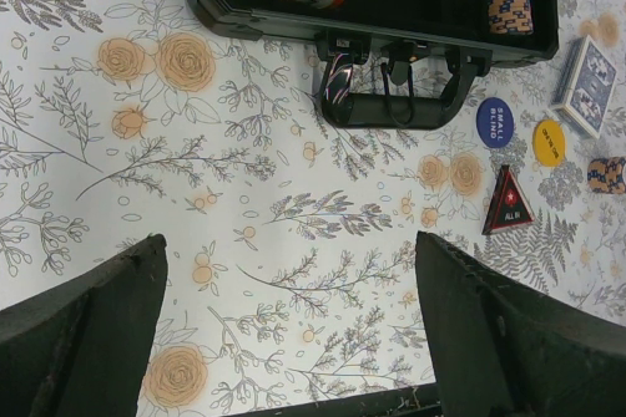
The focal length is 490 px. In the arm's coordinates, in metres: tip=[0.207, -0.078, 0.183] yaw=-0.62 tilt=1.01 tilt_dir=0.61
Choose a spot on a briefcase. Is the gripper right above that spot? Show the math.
Briefcase: at (252, 11)
Going straight down, the gripper lands at: (158, 229)
Offset right in the image ≈ 0.041 m
Offset up in the image ≈ 0.128 m
Image right, in the arm's axes = (cos(yaw), sin(yaw)) = (cos(-0.62), sin(-0.62)) = (0.814, -0.581)
Image up, in the arm's axes = (-sin(yaw), cos(yaw)) = (0.581, 0.814)
Move = offset right × image right + offset up × image up = 0.041 × (0.814, -0.581) + 0.128 × (0.581, 0.814) = (0.108, 0.080) m
New position = tip + move = (0.207, -0.078) + (0.108, 0.080) = (0.315, 0.002) m
Distance to move = √(0.108² + 0.080²) = 0.134 m
Lined up (within 0.02 m)? 0.134 ≥ 0.02, so no
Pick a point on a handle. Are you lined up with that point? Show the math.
Handle: at (388, 115)
Going straight down, the gripper lands at: (158, 229)
Offset right in the image ≈ 0.166 m
Offset up in the image ≈ 0.084 m
Image right, in the arm's axes = (cos(yaw), sin(yaw)) = (cos(-0.62), sin(-0.62)) = (0.814, -0.581)
Image up, in the arm's axes = (-sin(yaw), cos(yaw)) = (0.581, 0.814)
Move = offset right × image right + offset up × image up = 0.166 × (0.814, -0.581) + 0.084 × (0.581, 0.814) = (0.184, -0.028) m
New position = tip + move = (0.207, -0.078) + (0.184, -0.028) = (0.391, -0.106) m
Distance to move = √(0.184² + (-0.028)²) = 0.186 m
Lined up (within 0.02 m)? 0.186 ≥ 0.02, so no
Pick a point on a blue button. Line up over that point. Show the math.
Blue button: at (494, 121)
Going straight down, the gripper lands at: (158, 229)
Offset right in the image ≈ 0.307 m
Offset up in the image ≈ 0.094 m
Image right, in the arm's axes = (cos(yaw), sin(yaw)) = (cos(-0.62), sin(-0.62)) = (0.814, -0.581)
Image up, in the arm's axes = (-sin(yaw), cos(yaw)) = (0.581, 0.814)
Move = offset right × image right + offset up × image up = 0.307 × (0.814, -0.581) + 0.094 × (0.581, 0.814) = (0.305, -0.102) m
New position = tip + move = (0.207, -0.078) + (0.305, -0.102) = (0.512, -0.180) m
Distance to move = √(0.305² + (-0.102)²) = 0.322 m
Lined up already (within 0.02 m)? 0.322 ≥ 0.02, so no
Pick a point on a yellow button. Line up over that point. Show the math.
Yellow button: at (549, 143)
Going straight down, the gripper lands at: (158, 229)
Offset right in the image ≈ 0.390 m
Offset up in the image ≈ 0.079 m
Image right, in the arm's axes = (cos(yaw), sin(yaw)) = (cos(-0.62), sin(-0.62)) = (0.814, -0.581)
Image up, in the arm's axes = (-sin(yaw), cos(yaw)) = (0.581, 0.814)
Move = offset right × image right + offset up × image up = 0.390 × (0.814, -0.581) + 0.079 × (0.581, 0.814) = (0.363, -0.162) m
New position = tip + move = (0.207, -0.078) + (0.363, -0.162) = (0.570, -0.240) m
Distance to move = √(0.363² + (-0.162)²) = 0.398 m
Lined up already (within 0.02 m)? 0.398 ≥ 0.02, so no
